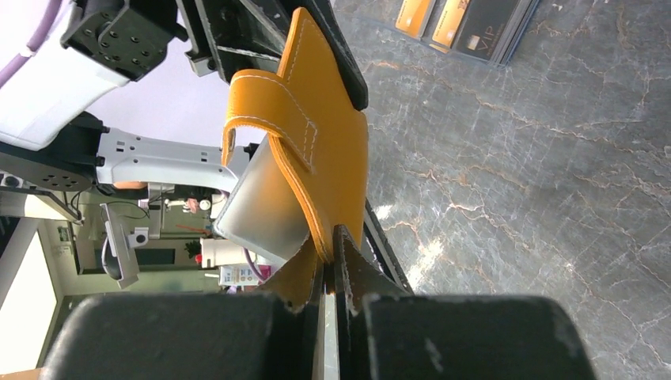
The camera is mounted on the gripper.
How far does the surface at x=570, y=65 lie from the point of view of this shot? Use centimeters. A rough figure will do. 24 centimeters or so.
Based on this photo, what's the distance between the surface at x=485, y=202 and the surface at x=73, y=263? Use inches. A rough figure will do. I'd say 252 inches.
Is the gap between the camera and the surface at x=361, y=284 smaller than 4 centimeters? no
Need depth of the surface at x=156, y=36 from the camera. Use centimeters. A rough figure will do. Roughly 26 centimeters from the viewpoint.
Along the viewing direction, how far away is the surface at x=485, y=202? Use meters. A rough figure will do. Maybe 0.30 meters.
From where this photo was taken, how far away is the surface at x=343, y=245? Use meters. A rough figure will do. It's 0.11 meters away.
